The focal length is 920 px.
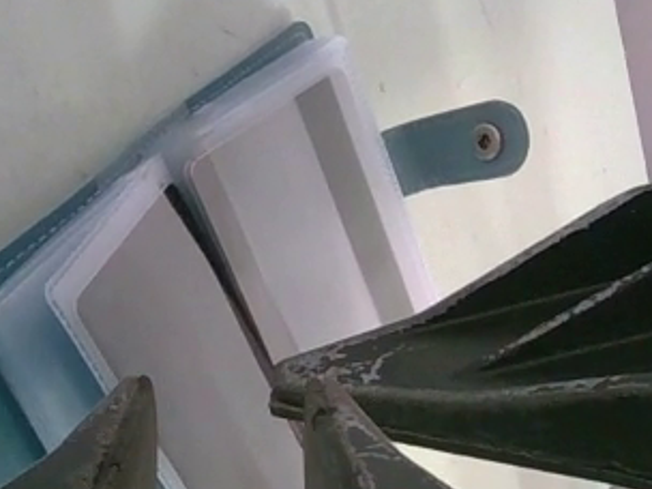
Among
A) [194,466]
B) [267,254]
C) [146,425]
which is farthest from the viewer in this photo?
[267,254]

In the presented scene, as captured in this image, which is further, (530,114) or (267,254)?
(530,114)

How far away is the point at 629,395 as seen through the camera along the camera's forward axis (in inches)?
4.81

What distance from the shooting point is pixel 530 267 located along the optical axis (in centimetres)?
16.5

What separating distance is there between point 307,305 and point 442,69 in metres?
0.153

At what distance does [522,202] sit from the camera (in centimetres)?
39.5

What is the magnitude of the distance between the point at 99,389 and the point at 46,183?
1.66 inches

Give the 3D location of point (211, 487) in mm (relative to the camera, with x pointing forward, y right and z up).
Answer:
(186, -24, -50)

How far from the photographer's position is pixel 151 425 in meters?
0.133

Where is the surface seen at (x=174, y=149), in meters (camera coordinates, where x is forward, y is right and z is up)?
(0.196, -0.033, 0.020)

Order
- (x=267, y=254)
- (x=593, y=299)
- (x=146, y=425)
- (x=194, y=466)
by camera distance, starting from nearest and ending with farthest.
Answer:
(x=146, y=425) < (x=593, y=299) < (x=194, y=466) < (x=267, y=254)

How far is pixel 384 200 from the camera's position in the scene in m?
0.236

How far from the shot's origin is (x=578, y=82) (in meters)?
0.478

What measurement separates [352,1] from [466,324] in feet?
0.503

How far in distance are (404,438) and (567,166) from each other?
32.9 cm

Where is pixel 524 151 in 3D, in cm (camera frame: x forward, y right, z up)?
(25.2, 5.2, 2.4)

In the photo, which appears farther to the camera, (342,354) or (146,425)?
(342,354)

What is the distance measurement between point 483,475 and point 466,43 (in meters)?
0.161

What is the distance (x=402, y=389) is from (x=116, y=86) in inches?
3.68

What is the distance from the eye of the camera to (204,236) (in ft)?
0.636

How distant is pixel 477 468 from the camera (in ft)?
1.078

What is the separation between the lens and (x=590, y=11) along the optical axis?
0.510 metres
